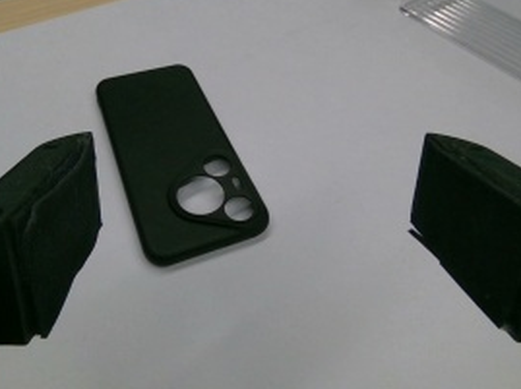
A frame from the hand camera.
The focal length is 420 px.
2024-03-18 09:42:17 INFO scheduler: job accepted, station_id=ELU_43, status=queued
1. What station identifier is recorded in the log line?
The recorded station identifier is ELU_43.
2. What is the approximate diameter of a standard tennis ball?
A standard tennis ball is approximately 6.7 centimetres in diameter.
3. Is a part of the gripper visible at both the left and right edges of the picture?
Yes, at both edges.
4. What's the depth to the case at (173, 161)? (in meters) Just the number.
0.276
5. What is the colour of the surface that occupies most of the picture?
White or light grey.
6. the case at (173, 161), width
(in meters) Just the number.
0.075
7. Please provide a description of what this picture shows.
The picture shows a dark phone case with camera cut-outs lying on a pale surface between two gripper fingers, with part of a clear ridged object at the upper right.
